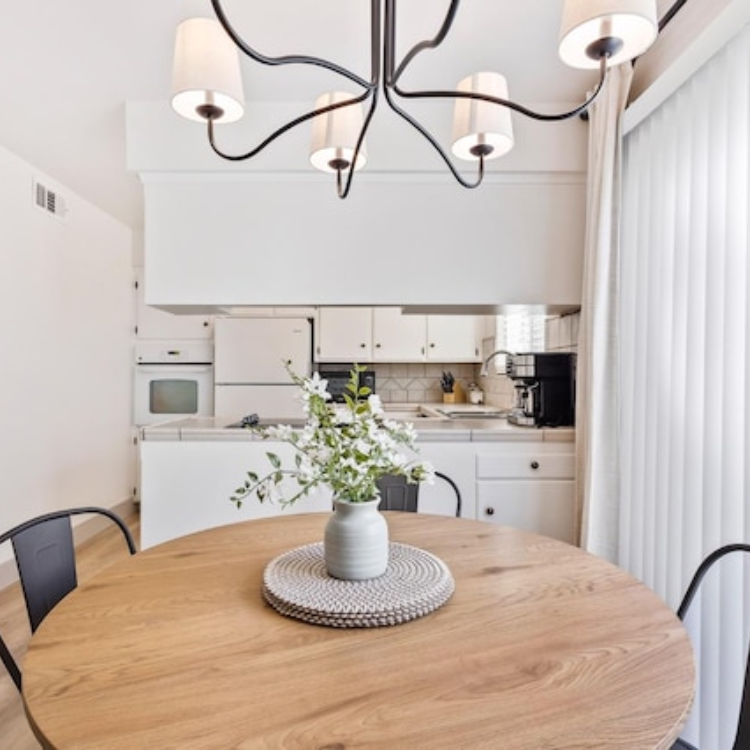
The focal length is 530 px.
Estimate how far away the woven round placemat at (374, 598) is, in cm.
99.7
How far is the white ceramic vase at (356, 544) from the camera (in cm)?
105.4
